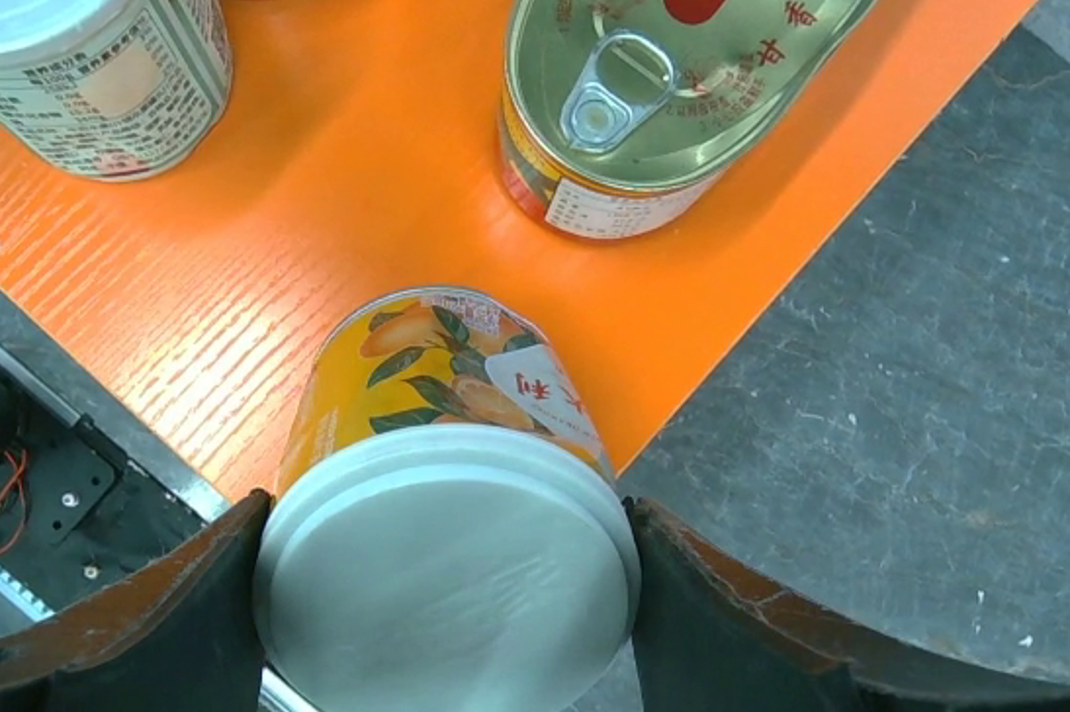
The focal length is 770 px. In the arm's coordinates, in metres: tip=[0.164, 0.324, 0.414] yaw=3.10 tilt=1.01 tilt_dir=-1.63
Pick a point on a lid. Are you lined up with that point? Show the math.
Lid: at (446, 585)
Going straight down, the gripper lands at: (452, 522)
Offset right in the image ≈ -0.002 m
Offset up in the image ≈ -0.010 m
Image right, in the arm's axes = (cos(yaw), sin(yaw)) = (cos(3.10), sin(3.10)) = (-0.999, 0.042)
Image up, in the arm's axes = (-sin(yaw), cos(yaw)) = (-0.042, -0.999)
Move = offset right * image right + offset up * image up = -0.002 * (-0.999, 0.042) + (-0.010) * (-0.042, -0.999) = (0.002, 0.010) m
New position = tip + move = (0.164, 0.324) + (0.002, 0.010) = (0.166, 0.334) m
Length of the move = sqrt(0.002^2 + 0.010^2) = 0.010 m
Lined up (within 0.02 m)? 0.010 < 0.02, so yes
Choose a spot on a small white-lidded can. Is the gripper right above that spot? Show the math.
Small white-lidded can: at (102, 63)
Going straight down, the gripper lands at: (452, 522)
Offset right in the image ≈ -0.072 m
Offset up in the image ≈ 0.094 m
Image right, in the arm's axes = (cos(yaw), sin(yaw)) = (cos(3.10), sin(3.10)) = (-0.999, 0.042)
Image up, in the arm's axes = (-sin(yaw), cos(yaw)) = (-0.042, -0.999)
Move = offset right * image right + offset up * image up = -0.072 * (-0.999, 0.042) + 0.094 * (-0.042, -0.999) = (0.068, -0.097) m
New position = tip + move = (0.164, 0.324) + (0.068, -0.097) = (0.232, 0.227) m
Length of the move = sqrt(0.068^2 + (-0.097)^2) = 0.118 m
Lined up (within 0.02 m)? 0.118 >= 0.02, so no
